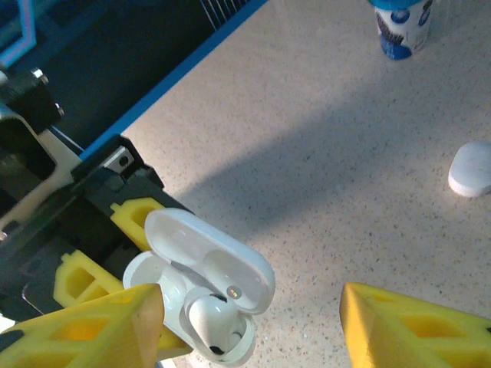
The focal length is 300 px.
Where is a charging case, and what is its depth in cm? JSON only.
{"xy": [192, 256], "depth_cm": 11.6}
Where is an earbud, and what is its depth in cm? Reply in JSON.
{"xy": [217, 321], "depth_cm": 10.1}
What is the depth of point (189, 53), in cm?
73.1
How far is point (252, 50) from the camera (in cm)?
61.3
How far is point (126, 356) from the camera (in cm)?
6.8
